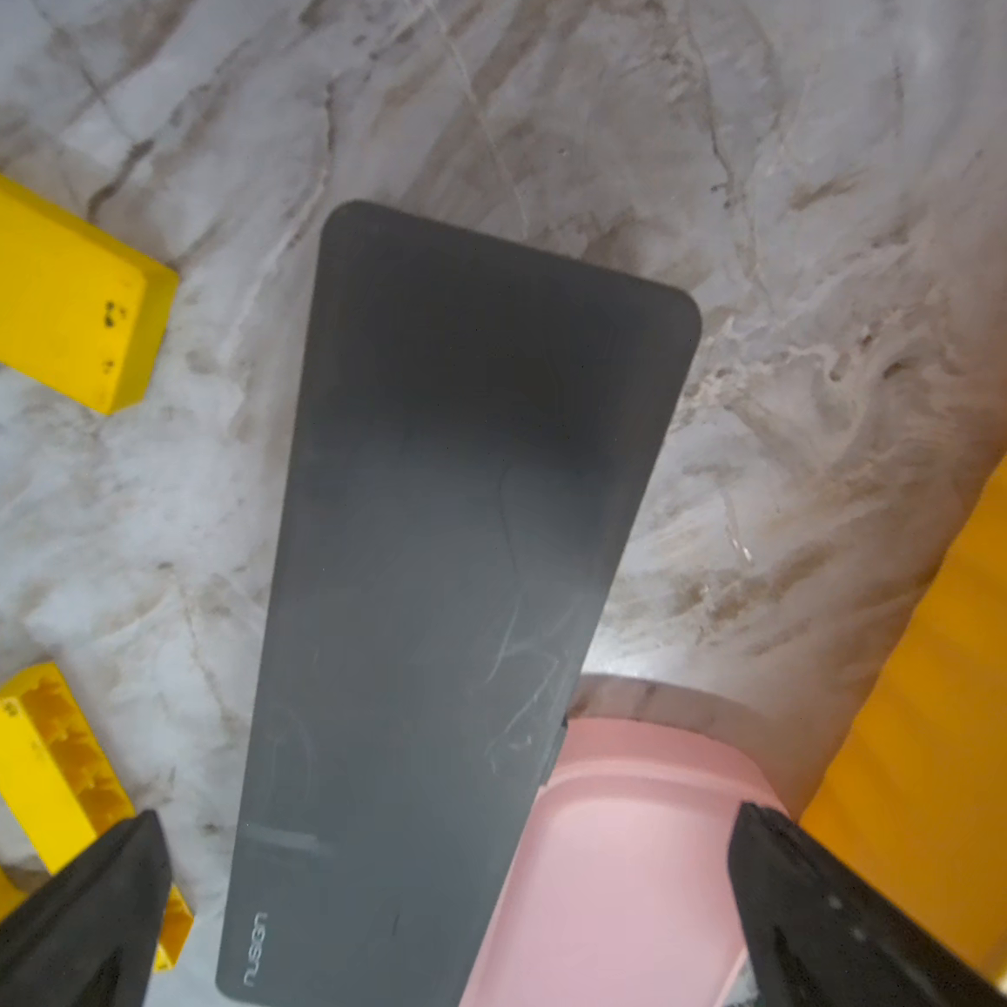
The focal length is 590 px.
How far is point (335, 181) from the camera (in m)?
0.120
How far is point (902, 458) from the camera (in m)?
0.133
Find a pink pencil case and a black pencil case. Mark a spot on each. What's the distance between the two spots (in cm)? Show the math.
Pink pencil case: at (627, 874), depth ≈ 15.8 cm
Black pencil case: at (463, 556), depth ≈ 11.8 cm
Difference across the image ≈ 9.4 cm
Depth difference = 15.8 − 11.8 = 4.0 cm
Straight-line distance = √(difference across the image² + depth difference²) = √(9.4² + 4.0²) = 10.2 cm
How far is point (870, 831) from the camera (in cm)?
13.1
